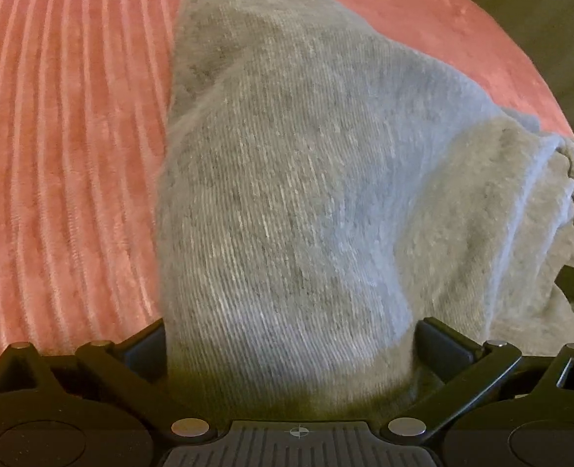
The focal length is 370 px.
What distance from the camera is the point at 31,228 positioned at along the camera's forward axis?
90 millimetres

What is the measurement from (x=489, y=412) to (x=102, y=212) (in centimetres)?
11.6

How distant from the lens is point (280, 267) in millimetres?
97

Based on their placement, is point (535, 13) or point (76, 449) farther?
point (535, 13)

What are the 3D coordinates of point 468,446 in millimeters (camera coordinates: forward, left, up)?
(52, -33, -39)

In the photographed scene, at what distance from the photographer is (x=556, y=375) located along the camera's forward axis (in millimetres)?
65

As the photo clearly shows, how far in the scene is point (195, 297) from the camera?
3.58 inches

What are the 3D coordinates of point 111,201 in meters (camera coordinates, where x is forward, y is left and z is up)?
(0.107, 0.056, 0.010)

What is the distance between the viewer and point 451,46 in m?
0.276

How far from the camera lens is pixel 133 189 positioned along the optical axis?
11.1 centimetres

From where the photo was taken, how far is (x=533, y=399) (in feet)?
0.194

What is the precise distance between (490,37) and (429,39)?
193 mm

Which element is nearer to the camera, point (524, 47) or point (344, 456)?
point (344, 456)

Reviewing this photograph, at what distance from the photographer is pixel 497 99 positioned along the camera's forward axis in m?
0.268

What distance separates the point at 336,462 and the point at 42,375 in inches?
2.67

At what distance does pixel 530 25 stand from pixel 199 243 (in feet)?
4.791

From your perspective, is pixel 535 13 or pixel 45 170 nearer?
pixel 45 170
